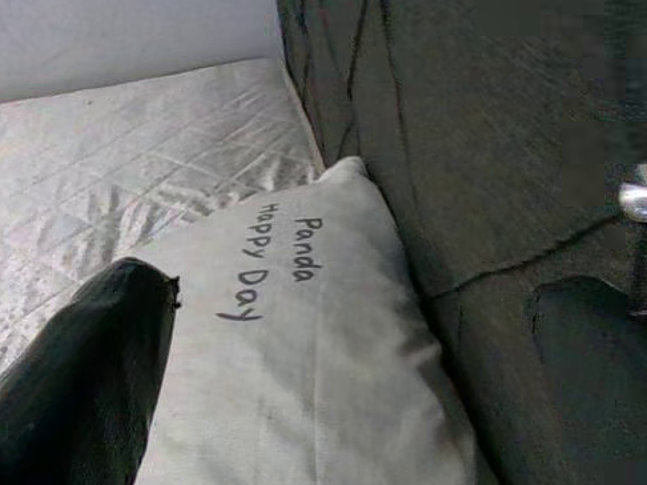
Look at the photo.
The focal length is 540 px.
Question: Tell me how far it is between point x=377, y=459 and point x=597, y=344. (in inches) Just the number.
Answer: 8.9

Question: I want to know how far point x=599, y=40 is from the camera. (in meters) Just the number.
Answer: 0.179

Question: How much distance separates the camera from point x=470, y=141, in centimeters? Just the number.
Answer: 29.2

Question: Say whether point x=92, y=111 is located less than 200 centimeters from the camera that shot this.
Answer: Yes

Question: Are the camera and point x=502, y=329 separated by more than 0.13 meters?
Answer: Yes

